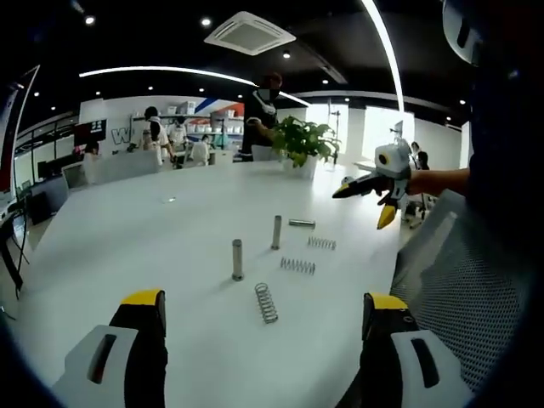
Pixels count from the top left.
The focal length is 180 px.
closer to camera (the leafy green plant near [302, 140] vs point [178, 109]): The leafy green plant near [302, 140].
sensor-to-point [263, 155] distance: 5.2 feet.
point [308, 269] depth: 0.8 feet.
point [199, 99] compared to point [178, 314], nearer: Point [178, 314].
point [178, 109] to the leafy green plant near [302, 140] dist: 16.5 feet.
